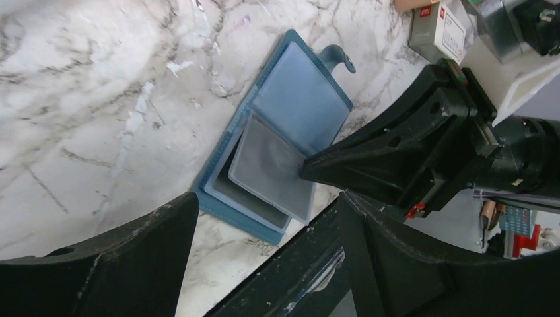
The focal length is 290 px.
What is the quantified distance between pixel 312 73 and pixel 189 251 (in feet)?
0.59

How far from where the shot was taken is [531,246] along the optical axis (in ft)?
3.79

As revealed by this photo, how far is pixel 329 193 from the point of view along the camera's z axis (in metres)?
0.31

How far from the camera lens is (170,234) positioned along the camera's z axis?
4.30 inches

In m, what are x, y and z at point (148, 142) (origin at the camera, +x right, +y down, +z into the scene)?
(-0.083, -0.012, 0.176)

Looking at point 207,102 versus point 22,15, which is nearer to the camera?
point 22,15

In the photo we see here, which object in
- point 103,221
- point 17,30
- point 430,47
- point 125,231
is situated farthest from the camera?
point 430,47

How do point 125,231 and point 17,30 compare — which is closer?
point 125,231

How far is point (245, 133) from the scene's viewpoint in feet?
0.69

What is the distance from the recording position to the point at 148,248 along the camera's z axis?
0.298ft

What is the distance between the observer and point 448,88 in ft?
0.58

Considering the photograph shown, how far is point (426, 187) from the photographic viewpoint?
0.633 ft

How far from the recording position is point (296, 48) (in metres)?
0.24

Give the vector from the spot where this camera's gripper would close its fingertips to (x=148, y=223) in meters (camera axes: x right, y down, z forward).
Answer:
(-0.039, 0.002, -0.051)

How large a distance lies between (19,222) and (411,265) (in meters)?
0.17

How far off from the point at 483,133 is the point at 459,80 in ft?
0.13

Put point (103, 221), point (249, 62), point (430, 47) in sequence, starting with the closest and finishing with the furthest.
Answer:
1. point (103, 221)
2. point (249, 62)
3. point (430, 47)

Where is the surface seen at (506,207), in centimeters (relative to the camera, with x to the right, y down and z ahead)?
(70.6, 14.3, 89.4)

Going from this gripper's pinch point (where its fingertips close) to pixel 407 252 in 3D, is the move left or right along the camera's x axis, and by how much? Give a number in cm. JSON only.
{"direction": "right", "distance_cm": 3.9}

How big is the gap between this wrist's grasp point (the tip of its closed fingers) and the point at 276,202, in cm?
7.1

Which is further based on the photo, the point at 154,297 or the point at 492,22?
the point at 492,22

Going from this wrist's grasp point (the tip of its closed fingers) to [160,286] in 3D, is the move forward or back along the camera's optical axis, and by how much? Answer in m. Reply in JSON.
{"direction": "back", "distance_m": 0.049}

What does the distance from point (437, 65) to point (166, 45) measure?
0.570 ft

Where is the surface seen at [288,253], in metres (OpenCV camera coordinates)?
(0.005, 0.089, 0.278)

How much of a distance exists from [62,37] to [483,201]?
3.093ft

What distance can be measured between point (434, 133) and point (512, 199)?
68.8 cm

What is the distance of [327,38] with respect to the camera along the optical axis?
274 mm
